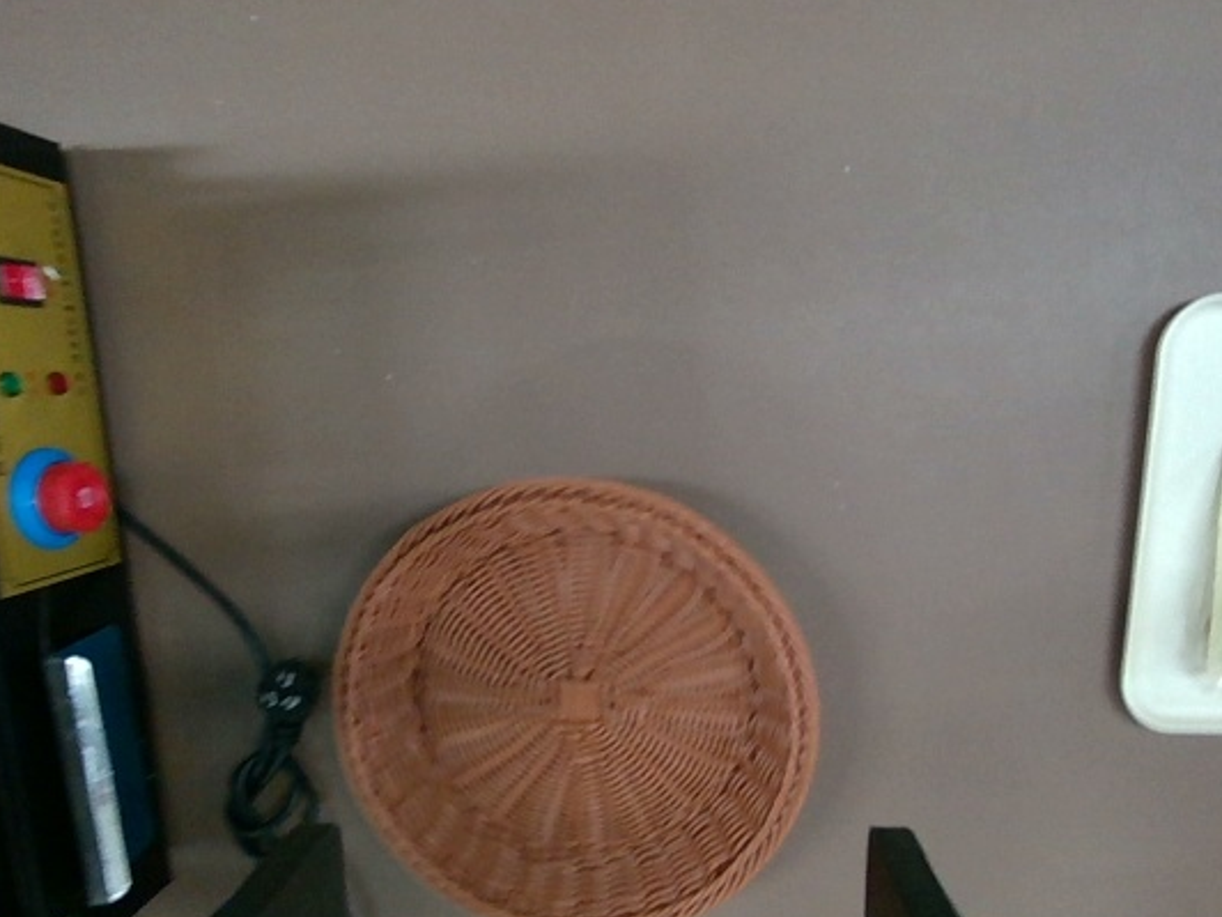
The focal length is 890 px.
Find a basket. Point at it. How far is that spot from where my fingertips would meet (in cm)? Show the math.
Where the fingertips would meet: at (613, 837), depth ~ 16.3 cm
Basket: at (577, 713), depth ~ 57.5 cm
Ahead = object depth - fingertip depth = 57.5 - 16.3 = 41.2 cm
Right of the fingertips ~ -5.3 cm
Down from the fingertips ~ 5.2 cm
Straight-line distance = sqrt(ahead**2 + right**2 + down**2) = sqrt(41.2**2 + (-5.3)**2 + 5.2**2) = 41.9 cm
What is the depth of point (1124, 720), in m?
0.57
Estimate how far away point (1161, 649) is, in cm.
55.4
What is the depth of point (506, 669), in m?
0.57
